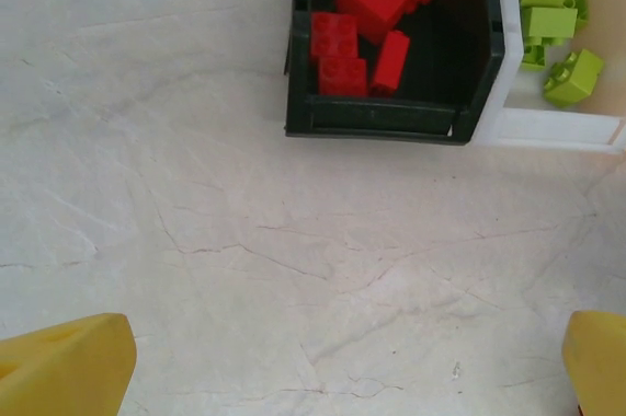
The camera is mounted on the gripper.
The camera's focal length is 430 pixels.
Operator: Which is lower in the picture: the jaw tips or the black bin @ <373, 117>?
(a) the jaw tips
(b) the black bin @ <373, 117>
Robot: a
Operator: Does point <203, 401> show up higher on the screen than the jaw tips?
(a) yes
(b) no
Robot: b
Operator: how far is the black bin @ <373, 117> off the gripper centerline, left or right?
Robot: 1.7 cm to the right
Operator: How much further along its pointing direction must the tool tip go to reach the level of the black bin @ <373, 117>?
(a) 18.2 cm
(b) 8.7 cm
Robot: a
